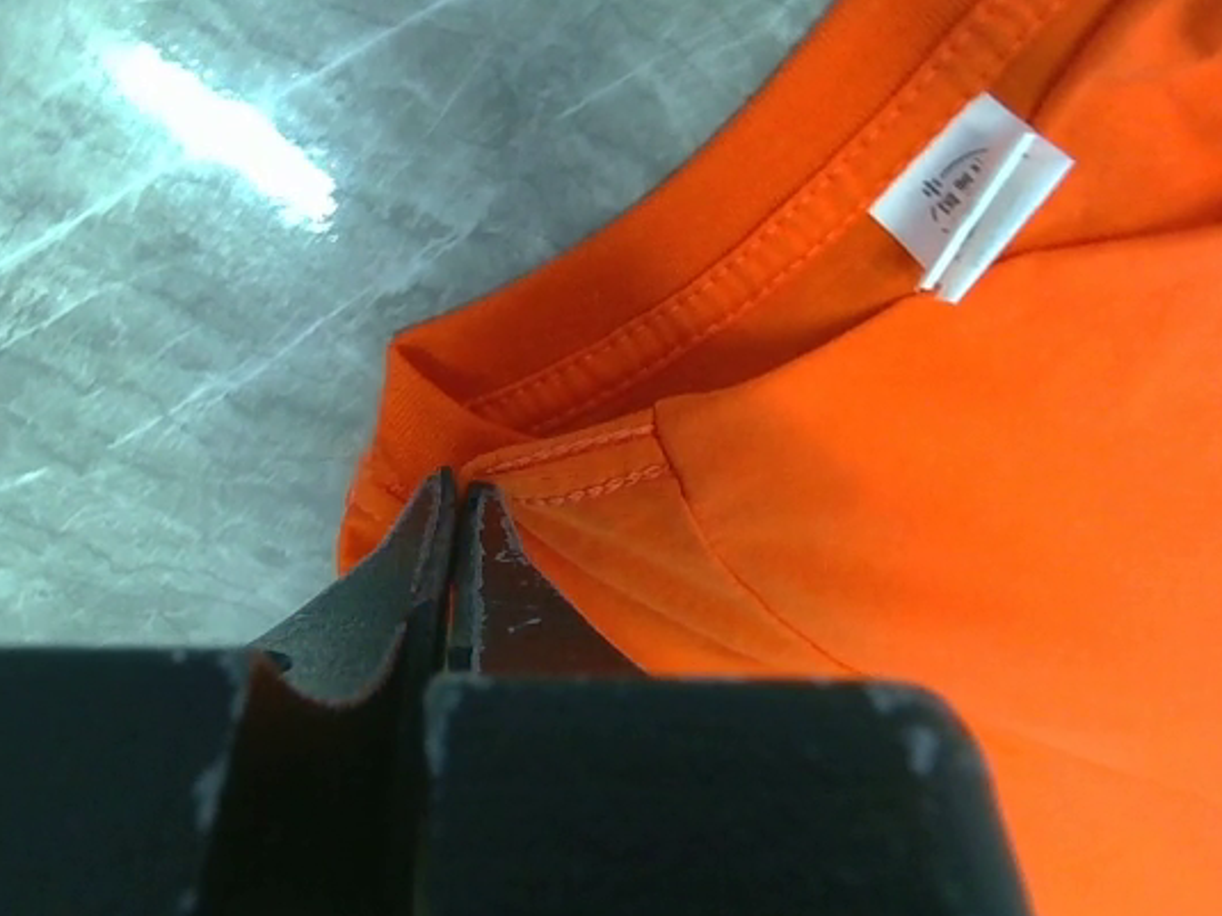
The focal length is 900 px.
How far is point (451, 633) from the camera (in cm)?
8.7
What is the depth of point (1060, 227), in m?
0.154
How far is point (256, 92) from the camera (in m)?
0.142
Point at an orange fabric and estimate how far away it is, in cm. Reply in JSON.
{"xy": [775, 462], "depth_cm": 17.0}
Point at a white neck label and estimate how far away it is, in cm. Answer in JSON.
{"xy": [985, 177], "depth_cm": 14.3}
